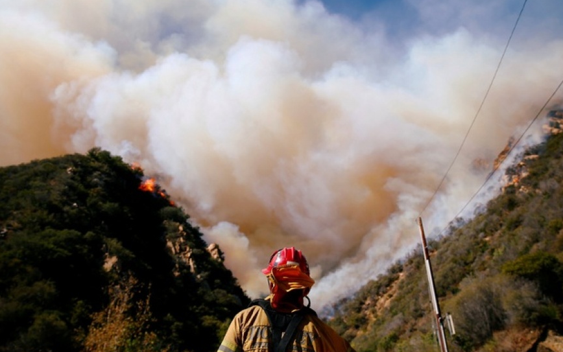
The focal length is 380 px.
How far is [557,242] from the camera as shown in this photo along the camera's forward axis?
79.4 ft

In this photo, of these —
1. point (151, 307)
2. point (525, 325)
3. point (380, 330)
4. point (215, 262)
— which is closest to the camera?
point (525, 325)

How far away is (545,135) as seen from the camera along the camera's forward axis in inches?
2387

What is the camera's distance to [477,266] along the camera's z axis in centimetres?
3417

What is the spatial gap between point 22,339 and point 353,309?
2320 inches

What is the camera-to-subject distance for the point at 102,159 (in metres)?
52.3

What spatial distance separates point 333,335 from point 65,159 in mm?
50495

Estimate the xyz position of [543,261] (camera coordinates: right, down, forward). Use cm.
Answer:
(1401, 457, 2038)

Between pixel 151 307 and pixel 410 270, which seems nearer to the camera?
pixel 151 307

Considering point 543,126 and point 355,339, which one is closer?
point 355,339

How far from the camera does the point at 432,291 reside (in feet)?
50.2

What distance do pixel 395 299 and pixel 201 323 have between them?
2660 cm

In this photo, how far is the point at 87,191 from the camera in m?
40.2

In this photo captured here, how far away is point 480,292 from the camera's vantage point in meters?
20.4

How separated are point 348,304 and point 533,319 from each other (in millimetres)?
60919

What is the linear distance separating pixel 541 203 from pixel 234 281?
1816 inches

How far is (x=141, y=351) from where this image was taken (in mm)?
12778

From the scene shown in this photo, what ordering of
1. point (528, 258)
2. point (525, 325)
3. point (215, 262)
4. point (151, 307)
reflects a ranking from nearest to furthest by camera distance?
point (525, 325)
point (528, 258)
point (151, 307)
point (215, 262)

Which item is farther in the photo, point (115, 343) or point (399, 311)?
point (399, 311)

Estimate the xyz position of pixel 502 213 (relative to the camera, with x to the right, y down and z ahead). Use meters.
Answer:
(26.28, 4.48, 45.34)

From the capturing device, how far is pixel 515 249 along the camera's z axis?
28.4 meters

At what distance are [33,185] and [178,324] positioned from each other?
1845 centimetres

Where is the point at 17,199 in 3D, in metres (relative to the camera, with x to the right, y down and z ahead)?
(-21.55, 1.96, 30.67)
